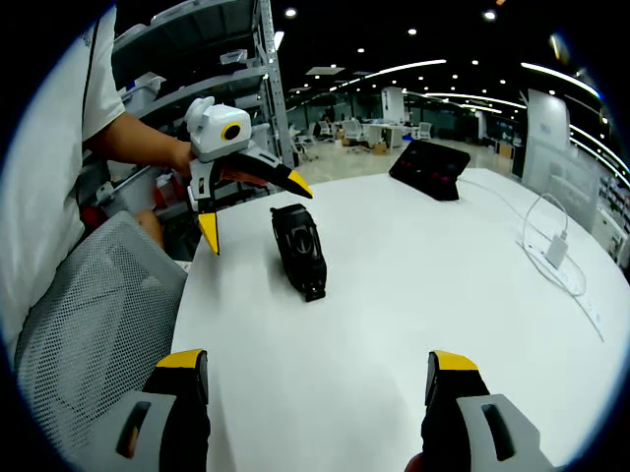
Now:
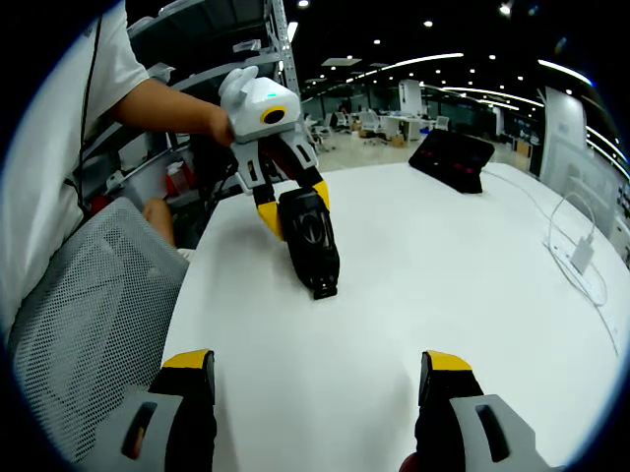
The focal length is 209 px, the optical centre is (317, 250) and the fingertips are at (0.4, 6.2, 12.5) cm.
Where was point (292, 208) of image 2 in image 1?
[286, 224]
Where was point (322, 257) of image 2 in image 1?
[312, 265]
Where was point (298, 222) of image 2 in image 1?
[291, 236]
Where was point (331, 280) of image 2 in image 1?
[320, 284]
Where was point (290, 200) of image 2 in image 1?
[284, 216]
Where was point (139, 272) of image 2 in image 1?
[140, 283]
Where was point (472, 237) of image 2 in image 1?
[448, 242]
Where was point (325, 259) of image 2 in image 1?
[314, 267]
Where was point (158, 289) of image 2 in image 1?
[159, 299]
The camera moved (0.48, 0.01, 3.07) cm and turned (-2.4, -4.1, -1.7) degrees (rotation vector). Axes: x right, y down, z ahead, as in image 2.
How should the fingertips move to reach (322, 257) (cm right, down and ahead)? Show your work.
In image 1: (312, 265)
Lens distortion: small
Corrected for the turn = (312, 265) rotated by (2.4, 4.1, 1.7) degrees = (327, 256)
Parallax in x = 327 − 322 = 5 px, too small to triangulate
Depth by eye ≈ 19.4 cm
Right of the camera = (x − centre x) × depth / focal length = (322 − 317) × 19.4 / 209 = 0.5 cm
Down from the camera = (y − centre y) × depth / focal length = (257 − 250) × 19.4 / 209 = 0.6 cm
Offset = (right, down, depth) − fingertips = (0.5, 0.6, 19.4) − (0.4, 6.2, 12.5) = (0.1, -5.6, 6.9) cm
Between the fingers? no
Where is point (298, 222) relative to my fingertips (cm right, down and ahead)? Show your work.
In image 1: (291, 236)
Lens distortion: small
Corrected for the turn = (291, 236) rotated by (2.4, 4.1, 1.7) degrees = (307, 227)
Parallax in x = 307 − 298 = 9 px, too small to triangulate
Depth by eye ≈ 19.2 cm
Right of the camera = (x − centre x) × depth / focal length = (298 − 317) × 19.2 / 209 = -1.7 cm
Down from the camera = (y − centre y) × depth / focal length = (222 − 250) × 19.2 / 209 = -2.6 cm
Offset = (right, down, depth) − fingertips = (-1.7, -2.6, 19.2) − (0.4, 6.2, 12.5) = (-2.1, -8.8, 6.7) cm
Between the fingers? no
